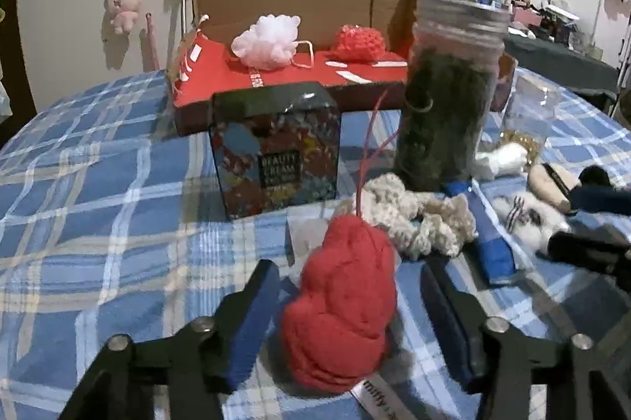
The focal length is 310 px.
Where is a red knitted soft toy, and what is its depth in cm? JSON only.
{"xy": [340, 302], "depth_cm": 9.9}
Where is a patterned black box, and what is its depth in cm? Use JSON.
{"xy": [274, 151], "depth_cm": 15.5}
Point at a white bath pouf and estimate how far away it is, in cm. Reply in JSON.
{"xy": [267, 40], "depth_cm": 35.2}
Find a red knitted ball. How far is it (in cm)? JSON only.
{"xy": [359, 42], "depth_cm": 41.2}
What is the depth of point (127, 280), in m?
0.127
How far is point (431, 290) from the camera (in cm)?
9.9
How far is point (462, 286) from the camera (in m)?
0.147
